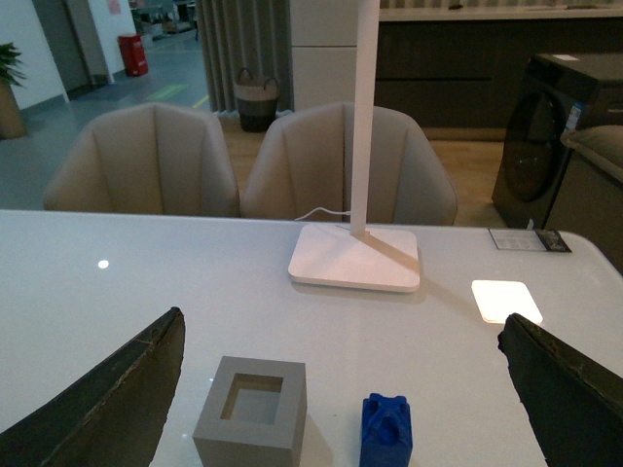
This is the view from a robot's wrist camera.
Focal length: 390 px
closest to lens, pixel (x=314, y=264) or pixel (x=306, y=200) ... pixel (x=314, y=264)
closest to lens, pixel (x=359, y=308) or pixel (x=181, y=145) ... pixel (x=359, y=308)
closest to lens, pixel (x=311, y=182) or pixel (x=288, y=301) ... pixel (x=288, y=301)
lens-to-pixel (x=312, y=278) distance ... 24.7 inches
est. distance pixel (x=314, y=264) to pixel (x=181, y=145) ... 20.4 inches
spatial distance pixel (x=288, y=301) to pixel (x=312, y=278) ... 2.1 inches
